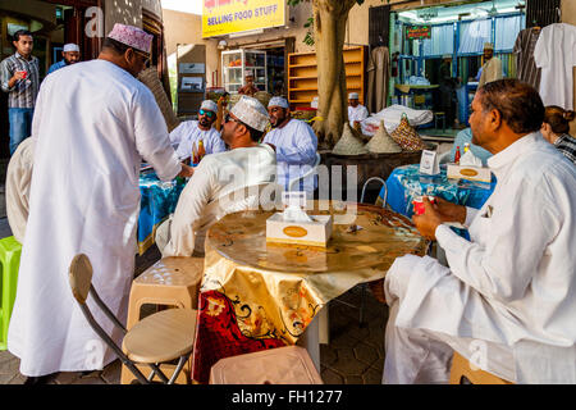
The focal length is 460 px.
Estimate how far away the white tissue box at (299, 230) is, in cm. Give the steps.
Endpoints: (266, 228), (332, 231)
Physical size ~ 27.3 cm
Apparent size = sqrt((332 - 266)**2 + (231 - 228)**2) = 66 px
Depth = focal length * physical size / apparent size = 460 * 27.3 / 66 = 190.3 cm
